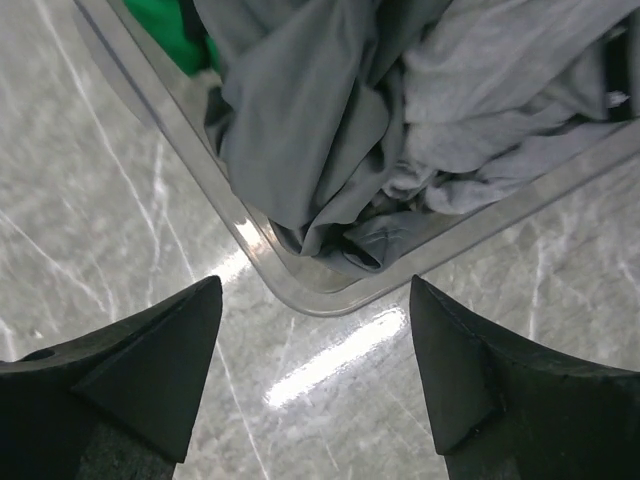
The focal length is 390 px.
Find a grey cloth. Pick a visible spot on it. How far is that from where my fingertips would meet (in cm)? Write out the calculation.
Where the fingertips would meet: pixel (314, 287), depth ≈ 14.9 cm
Grey cloth: pixel (503, 74), depth ≈ 19.2 cm
Forward = object depth - fingertip depth = 19.2 - 14.9 = 4.3 cm
Right of the fingertips ≈ 9.1 cm
Down from the fingertips ≈ -9.9 cm
Total distance = √(forward² + right² + down²) = √(4.3² + 9.1² + (-9.9)²) = 14.1 cm
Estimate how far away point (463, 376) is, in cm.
9.0
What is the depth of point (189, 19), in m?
0.254
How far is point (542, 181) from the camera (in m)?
0.282
